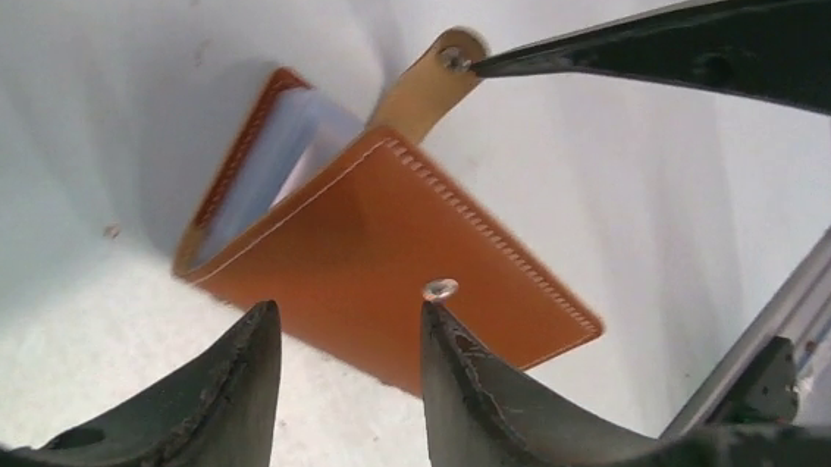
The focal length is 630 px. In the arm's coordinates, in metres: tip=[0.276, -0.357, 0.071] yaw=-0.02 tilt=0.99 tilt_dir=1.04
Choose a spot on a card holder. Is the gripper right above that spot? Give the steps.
Card holder: pixel (376, 237)
Going straight down, the gripper lands at: (275, 295)
Error right in the picture ≈ 0.016 m
Error up in the picture ≈ 0.017 m
Picture right, in the arm's axes = (cos(yaw), sin(yaw)) = (cos(-0.02), sin(-0.02)) = (1.000, -0.020)
Picture up, in the arm's axes = (-sin(yaw), cos(yaw)) = (0.020, 1.000)
Move = error right * picture right + error up * picture up = 0.016 * (1.000, -0.020) + 0.017 * (0.020, 1.000) = (0.016, 0.017) m
Goal = tip + move = (0.276, -0.357) + (0.016, 0.017) = (0.292, -0.340) m
Distance to move = sqrt(0.016^2 + 0.017^2) = 0.023 m
Lined up (within 0.02 m)? 0.023 >= 0.02, so no
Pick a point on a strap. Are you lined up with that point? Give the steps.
Strap: pixel (436, 81)
Going straight down, the gripper lands at: (275, 295)
Error right in the picture ≈ 0.058 m
Error up in the picture ≈ 0.064 m
Picture right, in the arm's axes = (cos(yaw), sin(yaw)) = (cos(-0.02), sin(-0.02)) = (1.000, -0.020)
Picture up, in the arm's axes = (-sin(yaw), cos(yaw)) = (0.020, 1.000)
Move = error right * picture right + error up * picture up = 0.058 * (1.000, -0.020) + 0.064 * (0.020, 1.000) = (0.059, 0.063) m
Goal = tip + move = (0.276, -0.357) + (0.059, 0.063) = (0.335, -0.294) m
Distance to move = sqrt(0.059^2 + 0.063^2) = 0.086 m
Lined up (within 0.02 m)? 0.086 >= 0.02, so no
